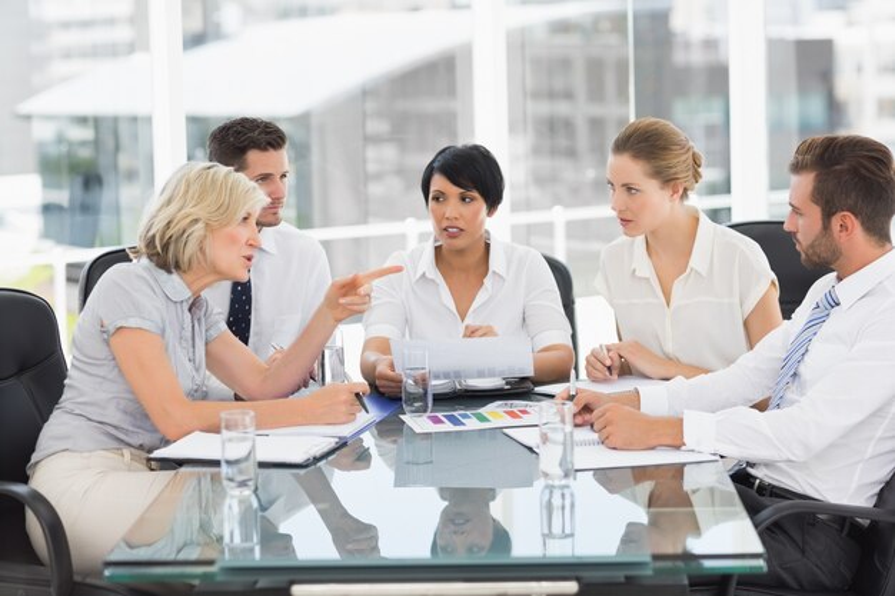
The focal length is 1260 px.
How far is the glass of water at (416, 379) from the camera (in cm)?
287.3
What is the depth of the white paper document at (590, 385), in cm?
314.8
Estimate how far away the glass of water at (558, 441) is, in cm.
220.5
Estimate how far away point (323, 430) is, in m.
2.680
